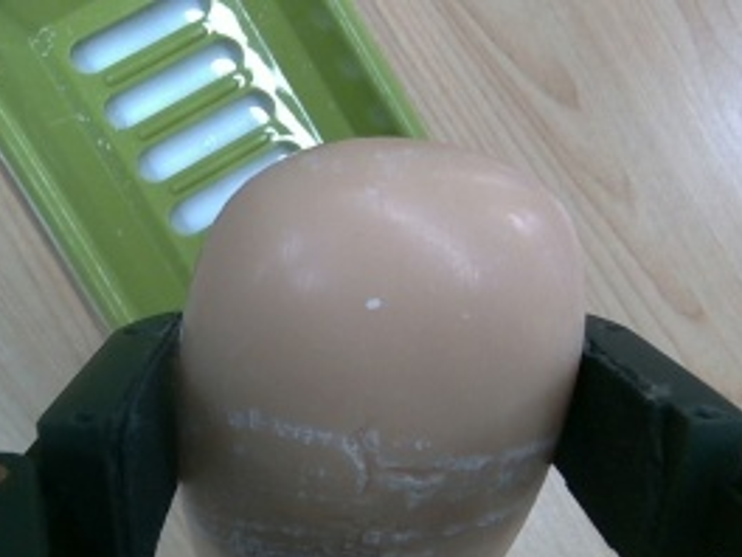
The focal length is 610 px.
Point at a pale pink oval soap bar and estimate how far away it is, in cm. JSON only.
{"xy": [383, 316], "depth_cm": 7.4}
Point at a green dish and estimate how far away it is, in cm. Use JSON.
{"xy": [144, 99], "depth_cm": 17.3}
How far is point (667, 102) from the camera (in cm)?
20.7
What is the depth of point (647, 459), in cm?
7.3
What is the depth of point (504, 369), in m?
0.077
